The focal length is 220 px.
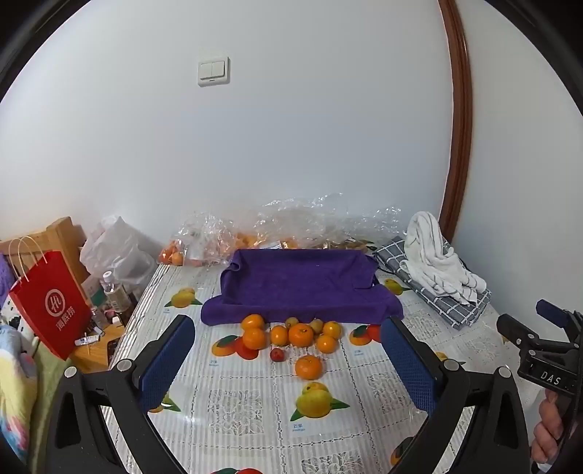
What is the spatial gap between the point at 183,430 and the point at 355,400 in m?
0.253

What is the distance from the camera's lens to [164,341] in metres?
0.079

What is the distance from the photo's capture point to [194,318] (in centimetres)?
40.9

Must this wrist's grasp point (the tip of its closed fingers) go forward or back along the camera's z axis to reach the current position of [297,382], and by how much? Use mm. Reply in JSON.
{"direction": "forward", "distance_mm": 172}

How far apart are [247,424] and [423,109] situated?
2.931ft

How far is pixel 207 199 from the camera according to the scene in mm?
619

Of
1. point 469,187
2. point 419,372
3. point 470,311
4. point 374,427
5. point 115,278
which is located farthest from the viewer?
point 469,187

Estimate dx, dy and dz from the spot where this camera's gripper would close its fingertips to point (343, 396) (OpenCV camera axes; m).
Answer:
(0.083, 0.179, 0.147)

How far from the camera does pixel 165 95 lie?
0.447 m

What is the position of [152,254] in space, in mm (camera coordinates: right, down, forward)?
(-481, 4, 692)

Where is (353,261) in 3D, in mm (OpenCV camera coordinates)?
(168, 21, 561)

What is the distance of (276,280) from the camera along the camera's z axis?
514 millimetres

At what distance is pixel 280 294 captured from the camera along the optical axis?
473 millimetres

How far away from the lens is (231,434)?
22.1 cm

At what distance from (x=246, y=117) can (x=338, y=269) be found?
1.538ft

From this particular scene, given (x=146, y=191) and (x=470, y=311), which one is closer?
(x=470, y=311)

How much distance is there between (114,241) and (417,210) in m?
0.966

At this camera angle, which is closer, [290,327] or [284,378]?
[284,378]

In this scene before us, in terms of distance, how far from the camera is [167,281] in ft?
1.637

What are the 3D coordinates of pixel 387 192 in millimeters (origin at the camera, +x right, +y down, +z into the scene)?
(318, -195, 649)

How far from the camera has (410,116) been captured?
52.5cm

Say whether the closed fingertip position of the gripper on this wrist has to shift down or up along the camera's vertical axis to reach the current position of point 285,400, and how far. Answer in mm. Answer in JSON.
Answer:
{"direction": "down", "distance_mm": 178}

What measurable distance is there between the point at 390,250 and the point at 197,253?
51.2cm

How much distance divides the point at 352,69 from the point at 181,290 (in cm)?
73.9

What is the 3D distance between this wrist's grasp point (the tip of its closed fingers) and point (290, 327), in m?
0.267

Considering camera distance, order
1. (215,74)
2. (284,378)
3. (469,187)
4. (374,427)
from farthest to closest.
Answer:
(469,187) → (215,74) → (284,378) → (374,427)

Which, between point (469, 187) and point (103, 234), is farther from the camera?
point (469, 187)
